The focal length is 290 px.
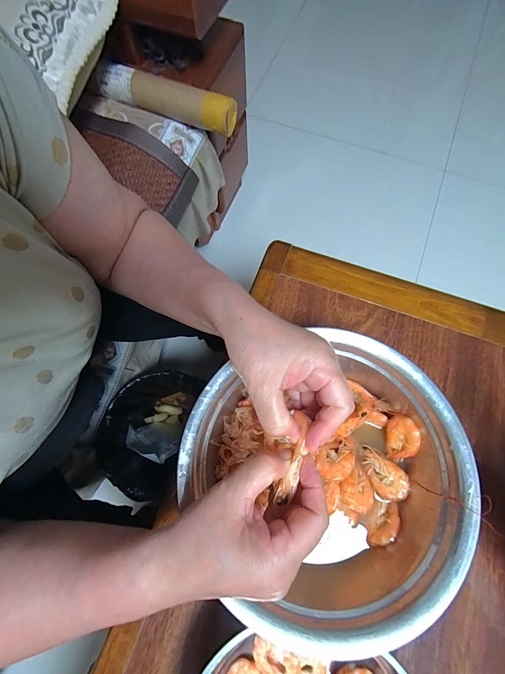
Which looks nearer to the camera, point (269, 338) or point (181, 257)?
point (269, 338)

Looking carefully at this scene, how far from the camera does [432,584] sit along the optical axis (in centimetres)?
23.3

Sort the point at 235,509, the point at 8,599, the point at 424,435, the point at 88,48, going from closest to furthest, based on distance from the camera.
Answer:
1. the point at 235,509
2. the point at 8,599
3. the point at 424,435
4. the point at 88,48

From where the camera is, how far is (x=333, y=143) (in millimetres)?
1101

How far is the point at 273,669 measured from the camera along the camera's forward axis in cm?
26.2

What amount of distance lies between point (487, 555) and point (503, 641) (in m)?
0.069

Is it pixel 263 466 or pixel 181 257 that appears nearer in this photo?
pixel 263 466

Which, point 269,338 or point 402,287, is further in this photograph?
point 402,287

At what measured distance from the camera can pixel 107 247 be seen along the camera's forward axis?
0.964 ft

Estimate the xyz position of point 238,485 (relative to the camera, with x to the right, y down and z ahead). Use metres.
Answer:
(-0.009, 0.099, 0.195)

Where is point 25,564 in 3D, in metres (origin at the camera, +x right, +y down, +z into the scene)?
(-0.174, 0.174, 0.225)

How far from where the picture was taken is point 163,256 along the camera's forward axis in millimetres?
289

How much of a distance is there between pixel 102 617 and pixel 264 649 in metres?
0.165

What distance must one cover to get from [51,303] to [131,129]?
483 mm

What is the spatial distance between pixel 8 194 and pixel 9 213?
12 mm

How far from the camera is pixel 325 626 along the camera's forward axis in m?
0.229

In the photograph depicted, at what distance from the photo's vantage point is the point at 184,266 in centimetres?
27.6

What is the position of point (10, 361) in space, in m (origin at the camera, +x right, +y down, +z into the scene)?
(-0.187, 0.019, 0.227)

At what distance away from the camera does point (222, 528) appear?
7.23 inches

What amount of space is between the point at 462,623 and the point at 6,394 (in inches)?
18.05

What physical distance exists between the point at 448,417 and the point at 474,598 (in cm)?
18.8

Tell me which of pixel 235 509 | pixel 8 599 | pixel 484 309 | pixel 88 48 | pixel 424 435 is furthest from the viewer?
pixel 88 48

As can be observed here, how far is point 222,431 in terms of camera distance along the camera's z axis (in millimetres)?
301
